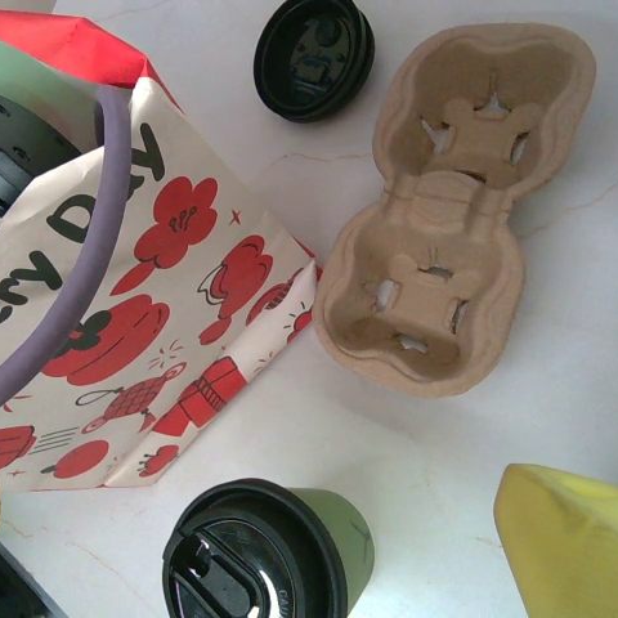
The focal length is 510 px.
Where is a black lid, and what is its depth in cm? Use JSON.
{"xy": [249, 547], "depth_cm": 21.5}
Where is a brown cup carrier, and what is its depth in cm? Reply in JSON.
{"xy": [420, 286], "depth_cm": 31.6}
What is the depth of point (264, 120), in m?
0.416
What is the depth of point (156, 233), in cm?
18.6
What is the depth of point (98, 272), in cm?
14.5
